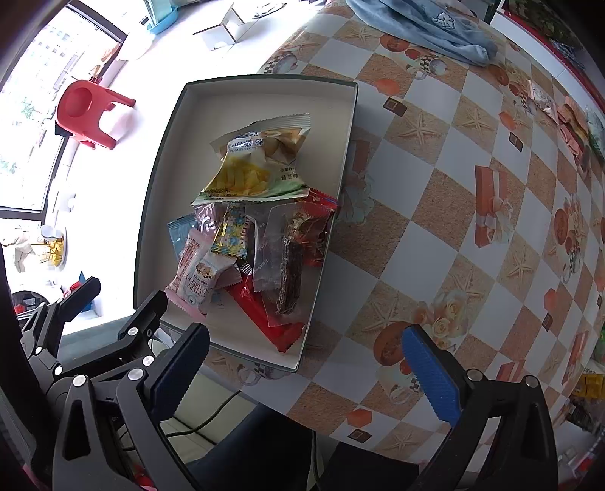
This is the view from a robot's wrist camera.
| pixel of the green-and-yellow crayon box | Not visible. |
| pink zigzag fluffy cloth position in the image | Not in the image. |
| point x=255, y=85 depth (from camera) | 0.218 meters. |
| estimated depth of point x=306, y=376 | 0.245 meters. |
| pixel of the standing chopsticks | Not in the image. |
